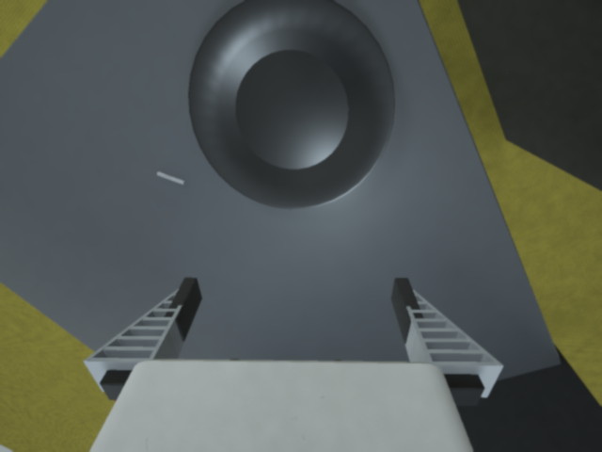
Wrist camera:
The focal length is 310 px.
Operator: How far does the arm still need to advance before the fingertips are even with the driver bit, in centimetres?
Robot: 28.7 centimetres
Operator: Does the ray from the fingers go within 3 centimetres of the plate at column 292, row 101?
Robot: no
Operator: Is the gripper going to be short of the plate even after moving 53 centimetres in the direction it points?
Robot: no
